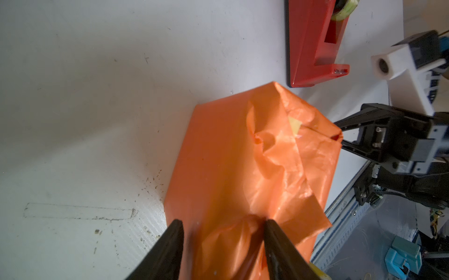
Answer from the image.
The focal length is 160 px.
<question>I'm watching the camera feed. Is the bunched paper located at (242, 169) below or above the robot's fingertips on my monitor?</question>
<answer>above</answer>
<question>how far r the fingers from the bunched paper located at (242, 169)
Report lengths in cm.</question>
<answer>4.0 centimeters</answer>
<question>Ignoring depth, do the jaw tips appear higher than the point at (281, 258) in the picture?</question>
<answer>yes</answer>
